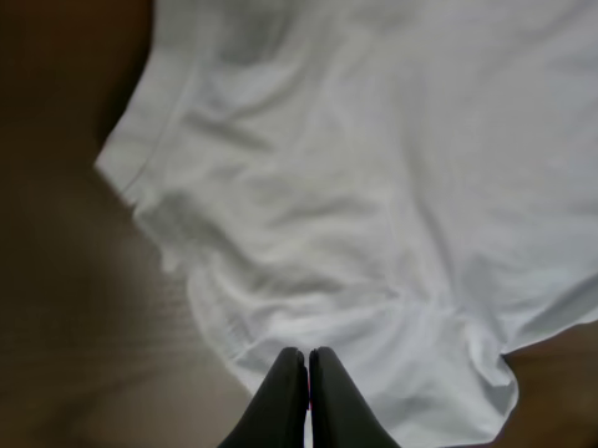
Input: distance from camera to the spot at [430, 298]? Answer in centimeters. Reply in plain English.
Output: From the look of it, the spot at [430, 298] is 26.0 cm from the camera.
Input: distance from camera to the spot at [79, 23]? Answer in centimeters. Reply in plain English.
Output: From the look of it, the spot at [79, 23] is 16.2 cm from the camera.
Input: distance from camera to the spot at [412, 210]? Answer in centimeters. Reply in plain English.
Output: From the look of it, the spot at [412, 210] is 23.2 cm from the camera.
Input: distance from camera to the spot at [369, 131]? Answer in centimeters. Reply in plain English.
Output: From the look of it, the spot at [369, 131] is 20.7 cm from the camera.
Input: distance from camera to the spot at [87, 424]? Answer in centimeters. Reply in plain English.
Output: From the look of it, the spot at [87, 424] is 23.8 cm from the camera.
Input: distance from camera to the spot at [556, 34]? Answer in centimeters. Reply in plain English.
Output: From the look of it, the spot at [556, 34] is 20.9 cm from the camera.
